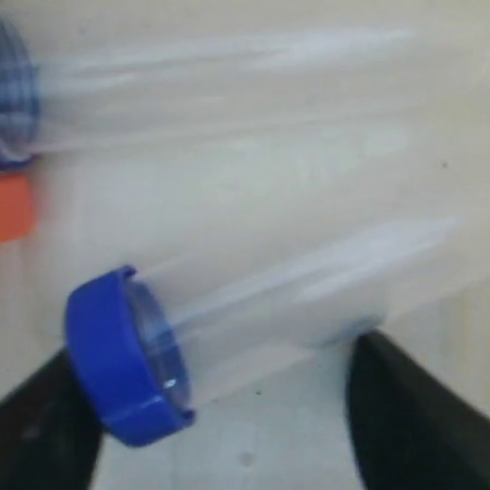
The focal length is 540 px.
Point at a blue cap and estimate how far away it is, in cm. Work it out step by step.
Location: (124, 355)
Edges: (88, 282), (165, 436)
Size in pixels = sqrt((165 - 88)^2 + (436 - 282)^2) = 172 px
Real size ≈ 3.2 cm
Distance = focal length * real size / size in pixels = 540 * 3.2 / 172 = 10.0 cm
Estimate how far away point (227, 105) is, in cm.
12.0
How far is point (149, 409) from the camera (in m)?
0.094
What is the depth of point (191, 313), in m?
0.126
